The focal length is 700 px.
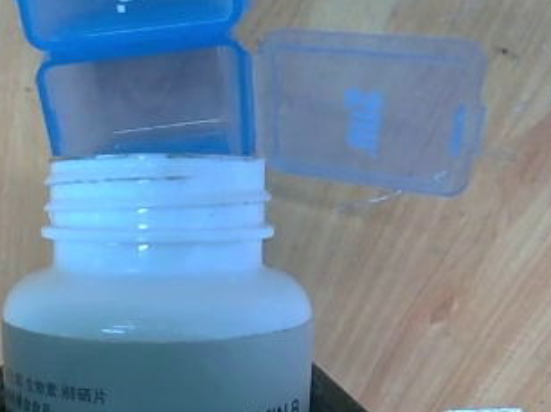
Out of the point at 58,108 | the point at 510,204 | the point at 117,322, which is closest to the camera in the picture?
the point at 117,322

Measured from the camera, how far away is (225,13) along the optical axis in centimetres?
12.6

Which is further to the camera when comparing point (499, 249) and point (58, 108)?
point (499, 249)

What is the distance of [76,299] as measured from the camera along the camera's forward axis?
0.303ft

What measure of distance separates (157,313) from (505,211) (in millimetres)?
121

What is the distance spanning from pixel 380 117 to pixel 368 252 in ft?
0.207

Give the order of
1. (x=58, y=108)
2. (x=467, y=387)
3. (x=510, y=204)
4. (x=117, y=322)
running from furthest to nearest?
(x=467, y=387) → (x=510, y=204) → (x=58, y=108) → (x=117, y=322)

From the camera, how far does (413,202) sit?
0.180 metres

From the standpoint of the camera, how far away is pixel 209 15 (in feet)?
0.412

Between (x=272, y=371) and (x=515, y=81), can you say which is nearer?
(x=272, y=371)

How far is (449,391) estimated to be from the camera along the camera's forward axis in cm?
21.6

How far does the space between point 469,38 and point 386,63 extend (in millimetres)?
45

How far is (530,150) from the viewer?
178 millimetres

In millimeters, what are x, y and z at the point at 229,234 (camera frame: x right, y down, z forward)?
(-7, 4, 100)

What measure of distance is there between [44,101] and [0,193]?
0.039 metres

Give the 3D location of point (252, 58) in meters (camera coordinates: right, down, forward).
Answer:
(-0.004, -0.027, 0.134)

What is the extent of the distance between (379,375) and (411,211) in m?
0.055

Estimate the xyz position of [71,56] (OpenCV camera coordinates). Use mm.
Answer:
(-37, -27, 125)

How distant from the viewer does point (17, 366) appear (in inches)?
3.77

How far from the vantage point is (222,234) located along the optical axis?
99 mm

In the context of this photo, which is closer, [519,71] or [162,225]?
[162,225]

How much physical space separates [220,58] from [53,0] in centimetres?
3.2

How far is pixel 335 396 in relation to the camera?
0.384ft
